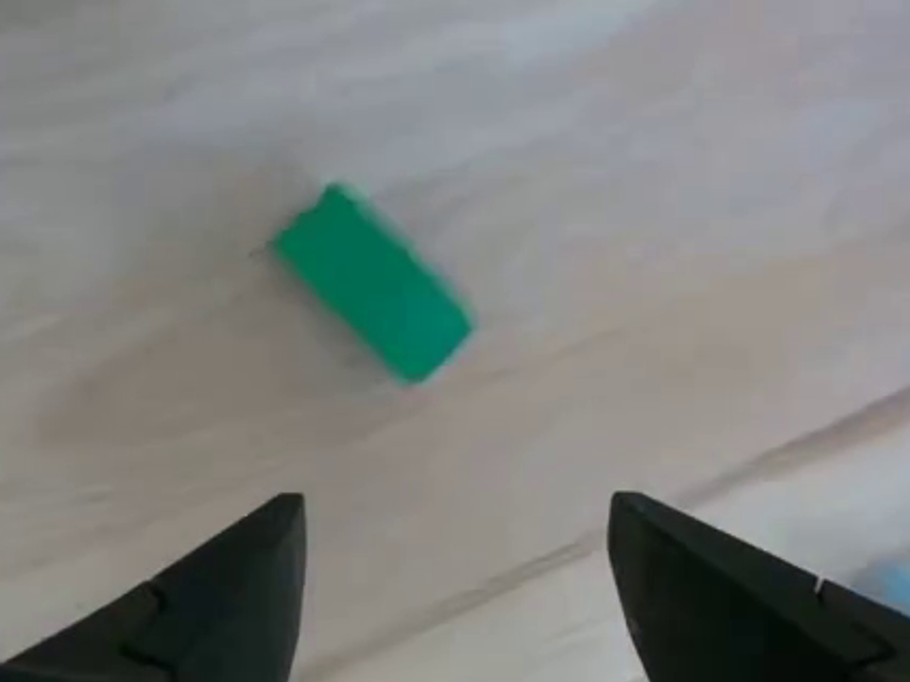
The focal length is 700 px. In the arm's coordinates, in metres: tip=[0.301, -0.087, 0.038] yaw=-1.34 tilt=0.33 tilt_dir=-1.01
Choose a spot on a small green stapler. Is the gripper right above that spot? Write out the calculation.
Small green stapler: at (368, 313)
Going straight down, the gripper lands at: (374, 435)
Gap right in the image ~ -0.001 m
Gap up in the image ~ 0.027 m
Image right, in the arm's axes = (cos(yaw), sin(yaw)) = (cos(-1.34), sin(-1.34)) = (0.229, -0.973)
Image up, in the arm's axes = (-sin(yaw), cos(yaw)) = (0.973, 0.229)
Move = gap right * image right + gap up * image up = -0.001 * (0.229, -0.973) + 0.027 * (0.973, 0.229) = (0.026, 0.007) m
New position = tip + move = (0.301, -0.087) + (0.026, 0.007) = (0.327, -0.080) m
Distance to move = sqrt(0.026**2 + 0.007**2) = 0.027 m
Lined up (within 0.02 m)? 0.027 >= 0.02, so no
